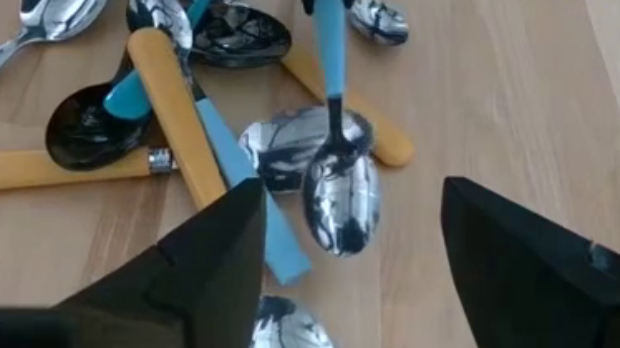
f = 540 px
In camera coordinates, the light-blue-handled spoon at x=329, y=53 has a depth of 23.8 centimeters.
